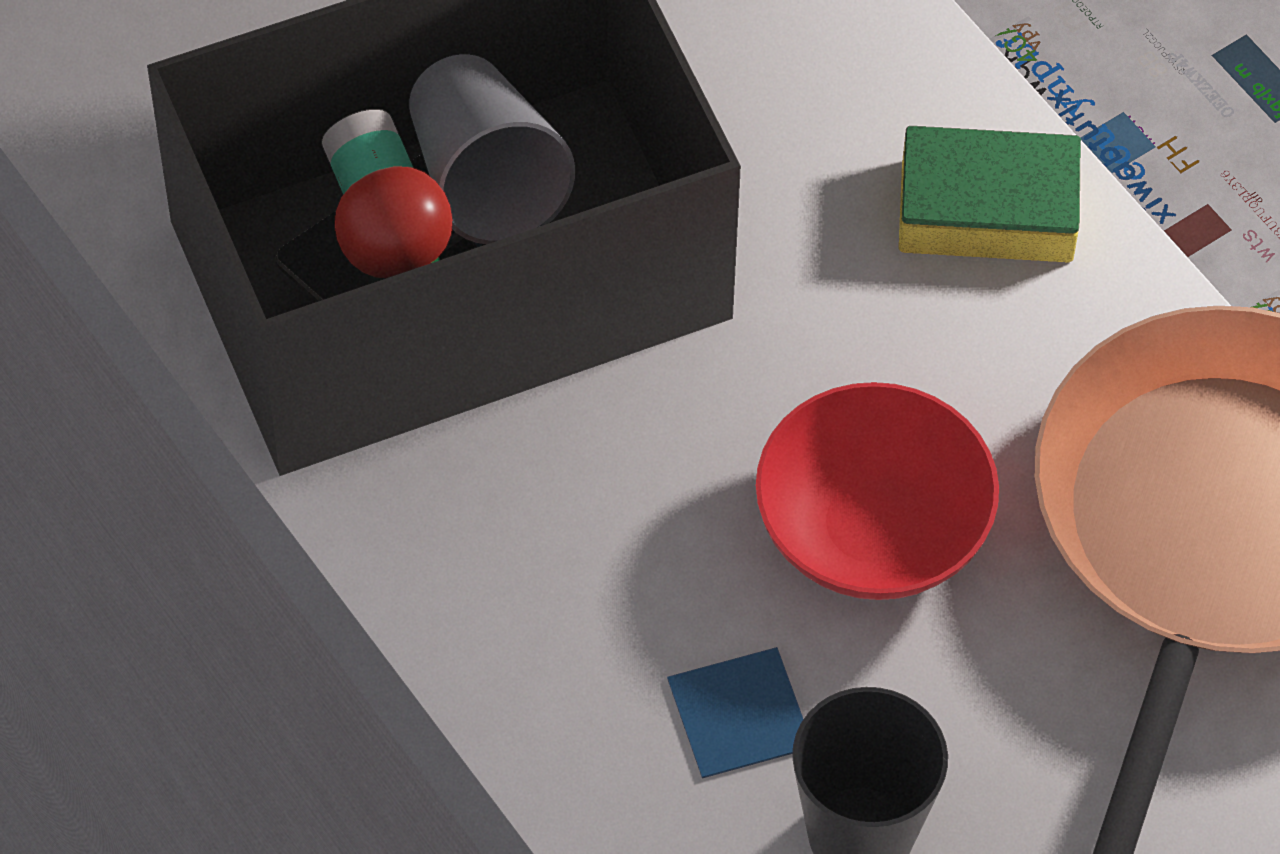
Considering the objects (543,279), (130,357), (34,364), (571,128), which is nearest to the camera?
(130,357)

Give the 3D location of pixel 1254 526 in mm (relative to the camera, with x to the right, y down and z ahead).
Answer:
(372, 60, 2626)

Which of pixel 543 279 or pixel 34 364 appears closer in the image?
pixel 34 364

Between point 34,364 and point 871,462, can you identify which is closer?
point 34,364

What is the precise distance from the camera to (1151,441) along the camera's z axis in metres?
2.656

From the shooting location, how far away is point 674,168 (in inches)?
106.17

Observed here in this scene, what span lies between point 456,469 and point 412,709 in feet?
1.957

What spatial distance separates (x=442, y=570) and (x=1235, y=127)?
1.444 m

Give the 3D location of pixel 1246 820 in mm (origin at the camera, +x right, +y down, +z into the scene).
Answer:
(353, 229, 2531)

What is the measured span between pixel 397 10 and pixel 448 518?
1.017 feet

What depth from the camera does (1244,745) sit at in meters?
2.556

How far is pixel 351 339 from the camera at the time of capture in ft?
8.351

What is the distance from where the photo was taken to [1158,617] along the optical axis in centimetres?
259.4

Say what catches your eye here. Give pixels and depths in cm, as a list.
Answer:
- bowl (877, 490): 263.7 cm

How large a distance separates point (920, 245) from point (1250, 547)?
28.6cm

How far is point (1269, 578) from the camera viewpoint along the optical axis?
2.608 metres

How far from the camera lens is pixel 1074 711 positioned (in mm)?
2566

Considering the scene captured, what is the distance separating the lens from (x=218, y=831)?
2.568 metres
